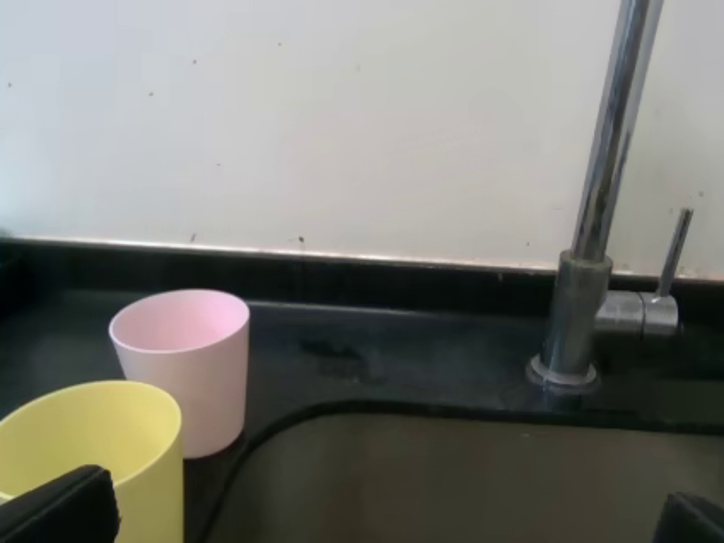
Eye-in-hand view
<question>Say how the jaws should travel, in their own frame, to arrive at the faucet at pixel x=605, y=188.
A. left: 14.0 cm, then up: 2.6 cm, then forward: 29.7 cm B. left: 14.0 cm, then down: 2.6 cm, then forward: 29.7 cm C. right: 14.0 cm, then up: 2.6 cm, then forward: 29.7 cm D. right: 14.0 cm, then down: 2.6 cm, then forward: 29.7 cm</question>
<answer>D. right: 14.0 cm, then down: 2.6 cm, then forward: 29.7 cm</answer>
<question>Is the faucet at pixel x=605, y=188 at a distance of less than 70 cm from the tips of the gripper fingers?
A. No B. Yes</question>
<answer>B. Yes</answer>
